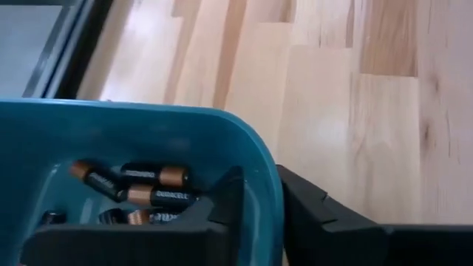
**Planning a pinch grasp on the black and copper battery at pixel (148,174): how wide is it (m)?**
0.013

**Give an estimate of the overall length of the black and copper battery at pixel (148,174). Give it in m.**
0.048

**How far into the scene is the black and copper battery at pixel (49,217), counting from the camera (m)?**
0.168

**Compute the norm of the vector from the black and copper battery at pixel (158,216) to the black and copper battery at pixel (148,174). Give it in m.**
0.028

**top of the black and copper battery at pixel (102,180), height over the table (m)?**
0.022

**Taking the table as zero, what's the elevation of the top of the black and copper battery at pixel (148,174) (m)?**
0.023

